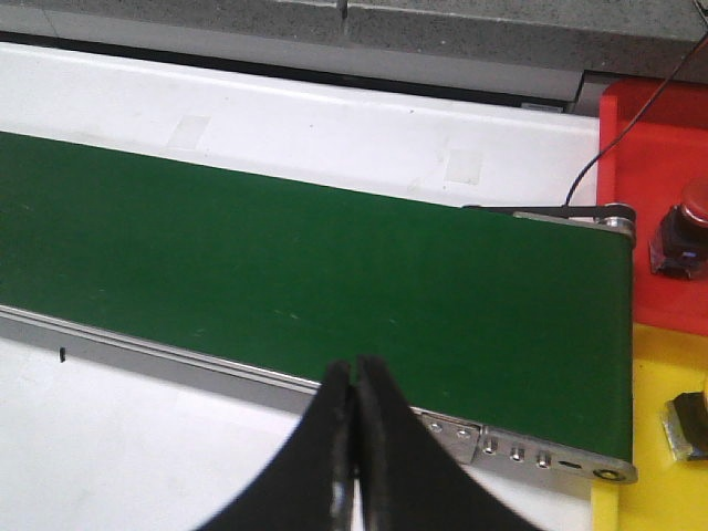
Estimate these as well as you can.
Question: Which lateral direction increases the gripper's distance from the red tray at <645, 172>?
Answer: left

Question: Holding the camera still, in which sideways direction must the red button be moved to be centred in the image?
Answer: left

